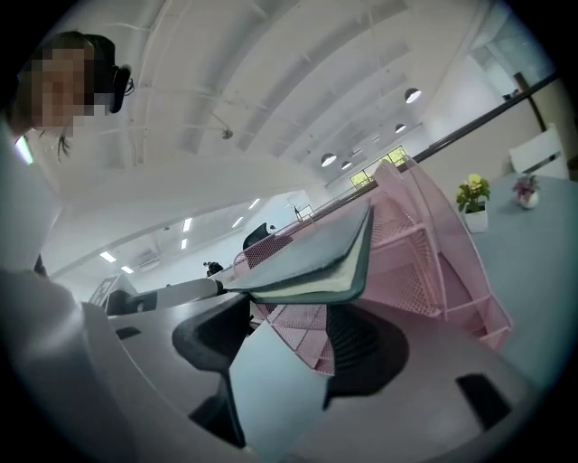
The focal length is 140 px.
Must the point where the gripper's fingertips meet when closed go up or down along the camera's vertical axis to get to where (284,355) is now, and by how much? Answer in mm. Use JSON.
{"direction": "down", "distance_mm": 284}

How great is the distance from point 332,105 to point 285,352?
15.448 feet

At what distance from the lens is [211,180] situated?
2.813m

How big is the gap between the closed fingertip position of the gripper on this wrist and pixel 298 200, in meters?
5.429

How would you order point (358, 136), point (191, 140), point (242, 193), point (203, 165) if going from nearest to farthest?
point (191, 140) → point (203, 165) → point (242, 193) → point (358, 136)

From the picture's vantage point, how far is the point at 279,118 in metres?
2.961

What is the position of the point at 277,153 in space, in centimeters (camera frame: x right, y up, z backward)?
(-39.3, 251.9, -420.3)

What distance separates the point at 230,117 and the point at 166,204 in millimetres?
2194

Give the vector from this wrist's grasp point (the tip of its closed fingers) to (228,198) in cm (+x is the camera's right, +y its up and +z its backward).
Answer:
(-146.8, 78.2, -296.8)

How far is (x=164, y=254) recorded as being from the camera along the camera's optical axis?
175.75 inches

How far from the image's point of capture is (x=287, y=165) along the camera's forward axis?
4.710m

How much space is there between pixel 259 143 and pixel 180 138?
2.098 m

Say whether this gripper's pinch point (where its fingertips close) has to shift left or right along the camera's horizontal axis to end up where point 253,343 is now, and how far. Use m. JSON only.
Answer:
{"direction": "left", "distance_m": 0.120}

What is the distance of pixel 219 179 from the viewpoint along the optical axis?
2943 millimetres

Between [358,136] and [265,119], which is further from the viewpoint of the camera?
[358,136]

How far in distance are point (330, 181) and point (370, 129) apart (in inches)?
118.15

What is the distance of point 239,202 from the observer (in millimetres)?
3317

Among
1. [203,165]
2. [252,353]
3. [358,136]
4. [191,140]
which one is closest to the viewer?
[252,353]

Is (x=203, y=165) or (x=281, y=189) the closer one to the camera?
(x=203, y=165)

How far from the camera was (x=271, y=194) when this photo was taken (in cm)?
414.0

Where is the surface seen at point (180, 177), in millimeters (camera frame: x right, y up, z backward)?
(-2278, 1066, -2300)

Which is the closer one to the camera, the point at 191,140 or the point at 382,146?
the point at 191,140

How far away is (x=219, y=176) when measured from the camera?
295.2 cm

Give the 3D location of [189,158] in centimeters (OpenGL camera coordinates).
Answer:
(-221.4, 154.9, -242.0)

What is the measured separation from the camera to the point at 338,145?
4.478 metres

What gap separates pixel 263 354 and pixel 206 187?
10.663 ft

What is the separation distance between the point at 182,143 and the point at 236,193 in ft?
5.511
